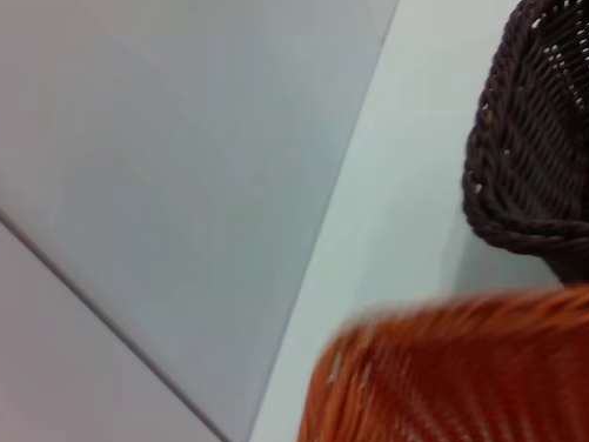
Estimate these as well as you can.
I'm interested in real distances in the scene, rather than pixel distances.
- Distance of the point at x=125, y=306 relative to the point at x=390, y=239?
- 9.0 inches
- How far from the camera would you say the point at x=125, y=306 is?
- 14.0 inches
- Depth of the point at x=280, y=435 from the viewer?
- 17.2 inches
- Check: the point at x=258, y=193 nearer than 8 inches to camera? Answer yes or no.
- No
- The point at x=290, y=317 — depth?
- 19.8 inches
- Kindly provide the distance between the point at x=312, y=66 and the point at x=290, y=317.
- 8.0 inches
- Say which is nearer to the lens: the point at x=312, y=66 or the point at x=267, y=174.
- The point at x=267, y=174
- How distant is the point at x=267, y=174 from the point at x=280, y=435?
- 6.9 inches
